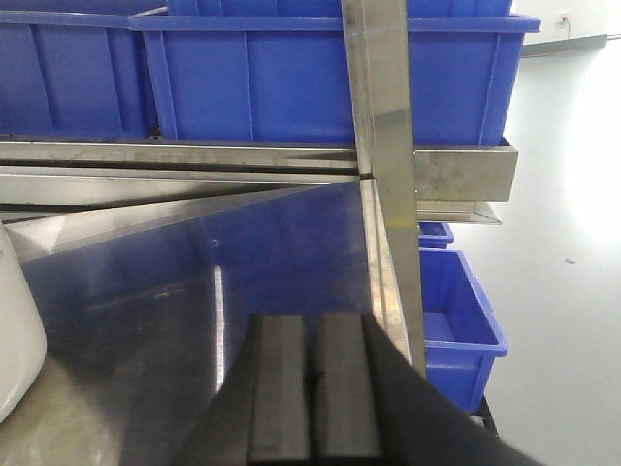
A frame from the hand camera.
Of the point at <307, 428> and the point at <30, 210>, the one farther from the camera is the point at <30, 210>.
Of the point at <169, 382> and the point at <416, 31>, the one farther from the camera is the point at <416, 31>.
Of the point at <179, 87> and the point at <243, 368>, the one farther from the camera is the point at <179, 87>.
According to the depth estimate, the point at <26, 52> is 606 mm from the camera.
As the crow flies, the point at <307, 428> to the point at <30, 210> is 613 mm.
